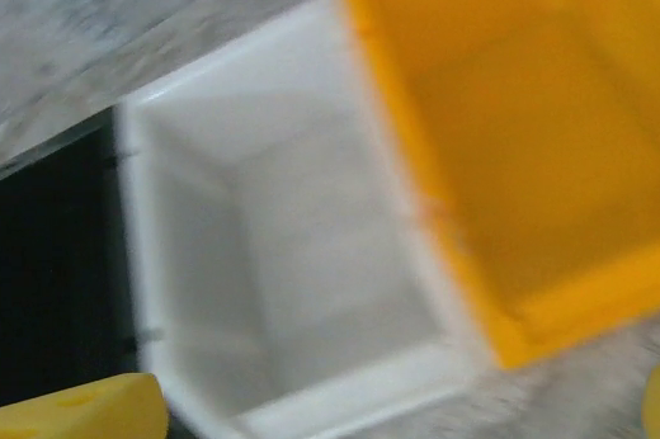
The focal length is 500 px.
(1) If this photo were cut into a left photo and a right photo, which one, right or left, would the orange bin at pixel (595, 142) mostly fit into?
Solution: right
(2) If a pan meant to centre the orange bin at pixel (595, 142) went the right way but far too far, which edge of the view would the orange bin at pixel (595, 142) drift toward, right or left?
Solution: left
